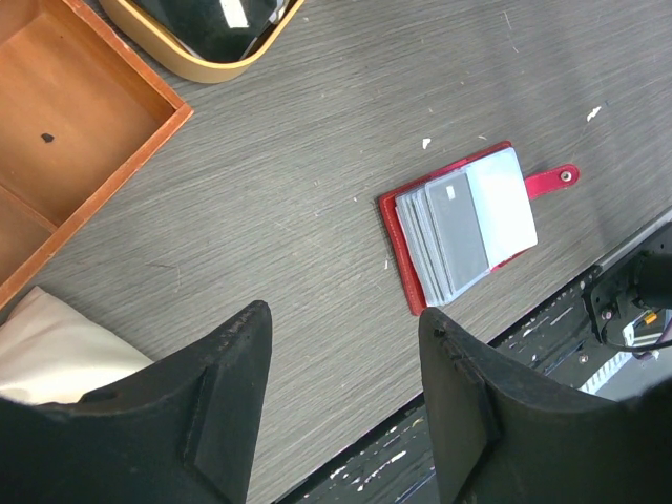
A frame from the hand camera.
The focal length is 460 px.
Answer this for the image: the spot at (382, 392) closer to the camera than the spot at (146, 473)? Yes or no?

no

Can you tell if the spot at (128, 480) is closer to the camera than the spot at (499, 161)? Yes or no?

yes

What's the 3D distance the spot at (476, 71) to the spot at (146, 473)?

0.411 m

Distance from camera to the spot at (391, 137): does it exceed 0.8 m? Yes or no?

no

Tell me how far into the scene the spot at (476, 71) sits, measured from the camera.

0.394 m

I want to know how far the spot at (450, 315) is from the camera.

0.392 m

